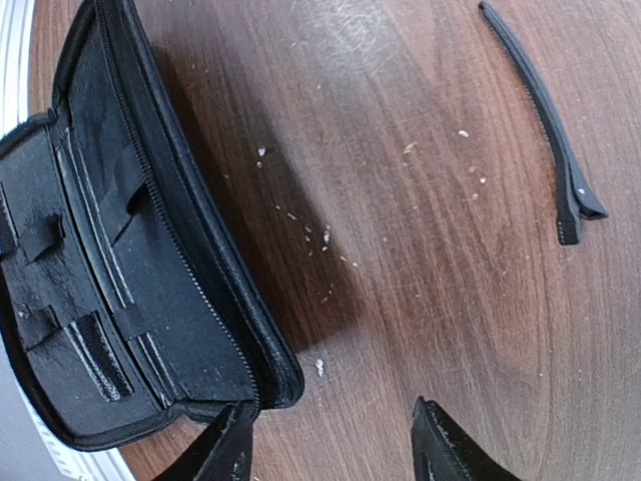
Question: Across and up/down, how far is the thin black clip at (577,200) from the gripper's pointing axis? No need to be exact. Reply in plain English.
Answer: The gripper should go 10 centimeters to the right and 6 centimeters up.

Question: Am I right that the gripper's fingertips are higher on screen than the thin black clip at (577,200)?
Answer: No.

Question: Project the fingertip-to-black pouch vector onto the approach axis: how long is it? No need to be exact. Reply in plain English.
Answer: 7 centimeters more.

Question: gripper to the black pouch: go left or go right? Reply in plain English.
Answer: Left, no doubt.

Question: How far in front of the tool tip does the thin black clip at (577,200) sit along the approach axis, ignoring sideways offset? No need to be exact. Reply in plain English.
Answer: Estimated 5 centimeters.

